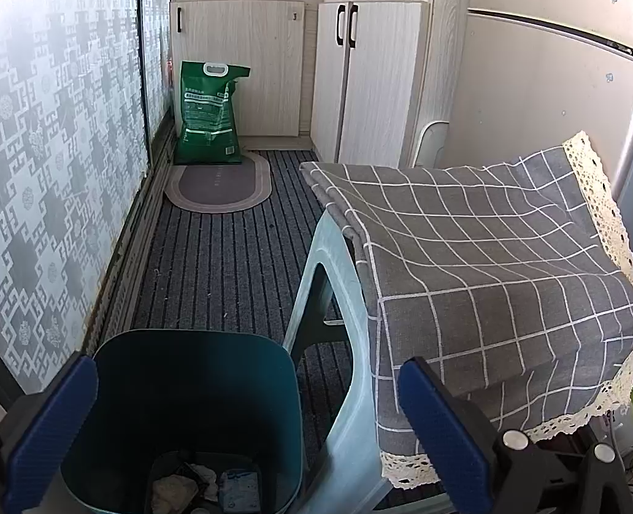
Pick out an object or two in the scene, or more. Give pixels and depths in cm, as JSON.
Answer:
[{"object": "dark teal square plastic bin", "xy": [186, 432], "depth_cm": 50.4}, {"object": "pale blue plastic stool", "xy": [361, 433], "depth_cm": 28.7}, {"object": "grey checked cloth", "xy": [481, 267], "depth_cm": 27.6}]

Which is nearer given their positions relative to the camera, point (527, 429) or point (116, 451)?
point (527, 429)

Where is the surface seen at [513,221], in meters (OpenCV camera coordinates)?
(0.214, -0.036, 0.365)

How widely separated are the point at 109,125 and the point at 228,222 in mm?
503

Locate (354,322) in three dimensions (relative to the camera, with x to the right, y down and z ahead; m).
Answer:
(0.031, 0.052, 0.302)

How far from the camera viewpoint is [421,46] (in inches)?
24.94

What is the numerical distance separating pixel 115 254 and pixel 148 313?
15.3cm

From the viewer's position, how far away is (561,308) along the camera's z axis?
0.246 m

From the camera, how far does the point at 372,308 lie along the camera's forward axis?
0.224 m

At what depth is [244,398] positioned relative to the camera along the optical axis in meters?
0.462

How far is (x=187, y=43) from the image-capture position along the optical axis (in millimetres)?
1236

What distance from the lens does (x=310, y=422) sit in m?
0.631

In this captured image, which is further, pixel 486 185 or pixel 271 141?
pixel 271 141

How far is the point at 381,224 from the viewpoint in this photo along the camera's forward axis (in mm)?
290

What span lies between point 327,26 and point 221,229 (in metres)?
0.823

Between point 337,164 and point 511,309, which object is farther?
point 337,164

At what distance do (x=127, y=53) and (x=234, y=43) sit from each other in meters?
0.657

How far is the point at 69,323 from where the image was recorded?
46.4 cm
